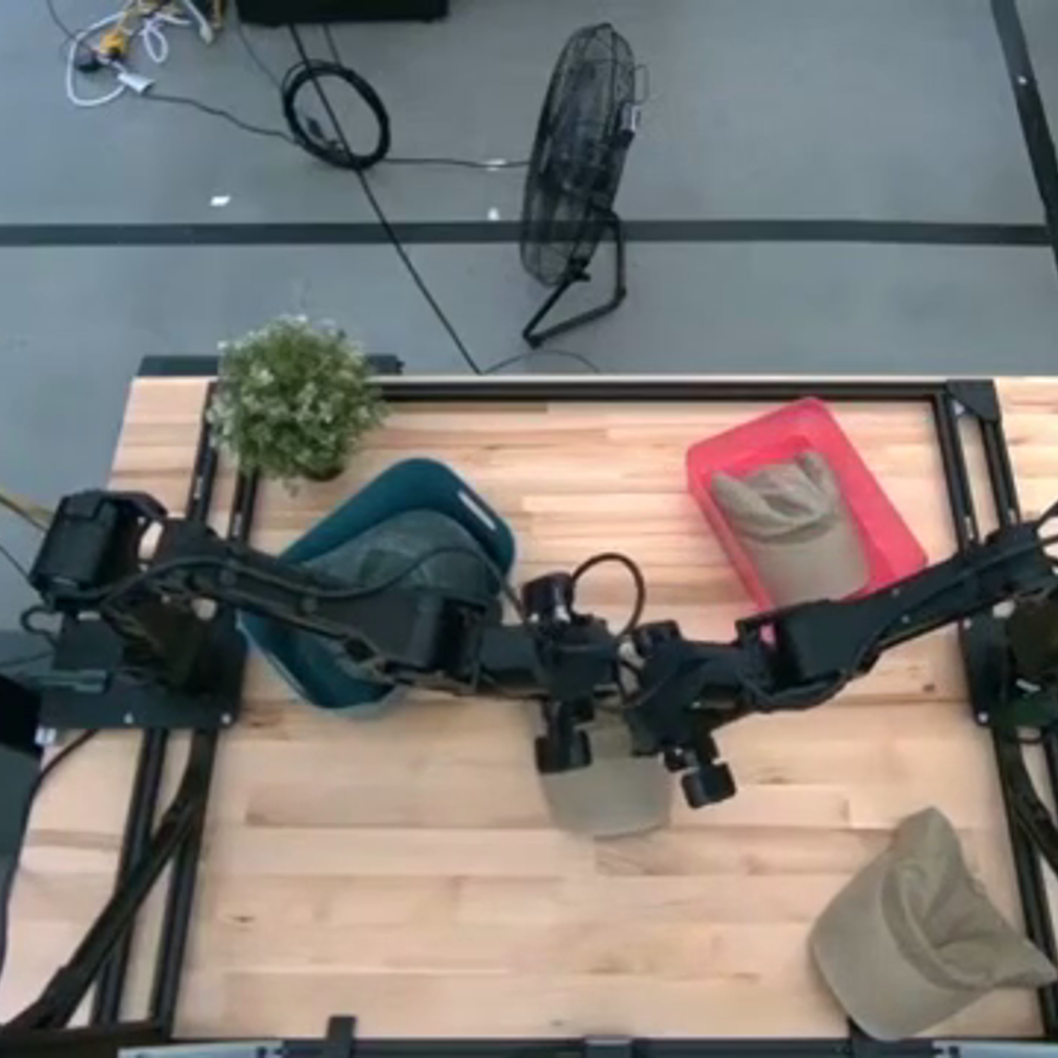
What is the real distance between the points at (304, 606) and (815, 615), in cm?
40.8
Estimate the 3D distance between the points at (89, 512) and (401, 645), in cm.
24.4
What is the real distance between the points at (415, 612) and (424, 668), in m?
0.04
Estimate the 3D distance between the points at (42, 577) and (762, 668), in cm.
55.8
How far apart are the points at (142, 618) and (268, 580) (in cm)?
19.2
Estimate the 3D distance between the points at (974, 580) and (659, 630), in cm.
32.2
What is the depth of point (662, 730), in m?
0.84
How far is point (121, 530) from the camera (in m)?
0.69
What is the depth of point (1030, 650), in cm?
89.5
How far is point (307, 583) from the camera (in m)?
0.70
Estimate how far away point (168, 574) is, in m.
0.65
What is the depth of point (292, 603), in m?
0.69
